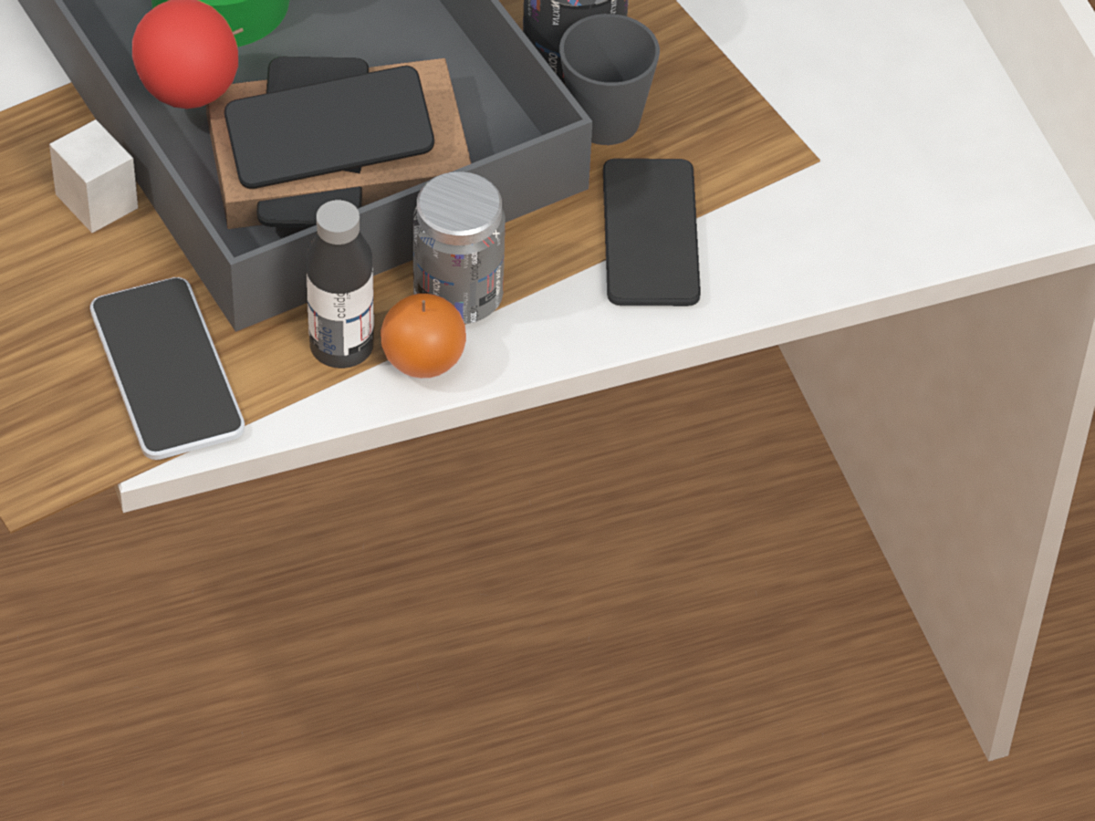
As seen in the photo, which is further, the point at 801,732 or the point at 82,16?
the point at 801,732

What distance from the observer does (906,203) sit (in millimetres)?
2604

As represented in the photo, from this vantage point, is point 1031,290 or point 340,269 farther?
point 1031,290

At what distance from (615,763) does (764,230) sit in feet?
2.372

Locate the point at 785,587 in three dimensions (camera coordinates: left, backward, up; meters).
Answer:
(-0.228, -3.260, -0.169)

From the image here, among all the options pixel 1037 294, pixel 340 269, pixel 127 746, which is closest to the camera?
pixel 340 269

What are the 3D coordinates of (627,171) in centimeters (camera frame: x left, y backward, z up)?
(-6.1, -260.2, 18.3)

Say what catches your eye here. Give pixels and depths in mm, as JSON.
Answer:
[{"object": "block", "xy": [93, 176], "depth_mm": 2518}, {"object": "cup", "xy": [610, 72], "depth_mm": 2643}]

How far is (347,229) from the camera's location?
2.382 meters

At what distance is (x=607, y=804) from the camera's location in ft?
10.180

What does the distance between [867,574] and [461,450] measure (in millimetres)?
417

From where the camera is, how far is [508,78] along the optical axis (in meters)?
2.648

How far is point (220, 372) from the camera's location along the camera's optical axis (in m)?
2.468

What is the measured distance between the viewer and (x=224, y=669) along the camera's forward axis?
318.3 cm

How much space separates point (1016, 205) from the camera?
2606mm

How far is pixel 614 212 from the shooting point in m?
2.576

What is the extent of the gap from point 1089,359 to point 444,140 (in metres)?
0.542

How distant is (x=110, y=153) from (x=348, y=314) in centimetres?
23.9
